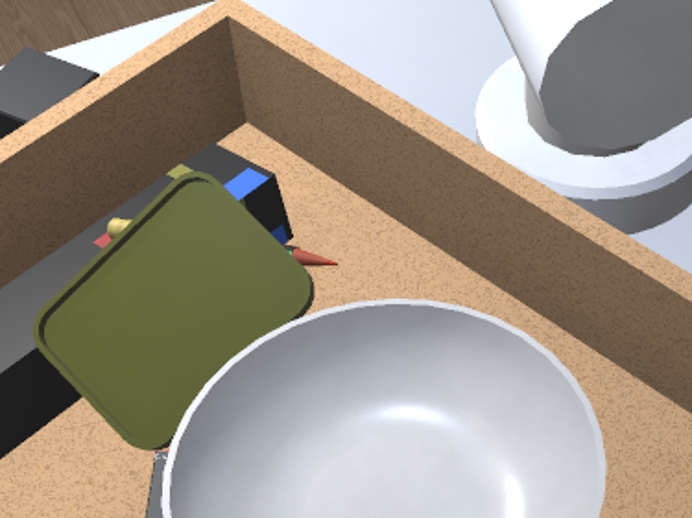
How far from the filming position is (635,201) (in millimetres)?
771

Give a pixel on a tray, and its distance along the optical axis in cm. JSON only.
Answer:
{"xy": [170, 308], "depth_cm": 70.1}

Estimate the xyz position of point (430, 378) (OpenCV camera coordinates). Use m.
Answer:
(0.036, 0.051, 0.684)

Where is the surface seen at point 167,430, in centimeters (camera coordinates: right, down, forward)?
(-7.6, 7.3, 69.2)

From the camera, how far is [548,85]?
2.356 ft

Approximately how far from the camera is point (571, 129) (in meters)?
0.741

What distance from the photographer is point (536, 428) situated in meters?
0.656

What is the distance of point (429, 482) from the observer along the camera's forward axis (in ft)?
2.163

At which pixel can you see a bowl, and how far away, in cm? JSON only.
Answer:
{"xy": [384, 483], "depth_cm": 66.1}

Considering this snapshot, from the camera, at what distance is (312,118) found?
2.661ft

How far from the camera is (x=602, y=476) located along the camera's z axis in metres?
0.613

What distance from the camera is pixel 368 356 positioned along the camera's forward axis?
688 mm
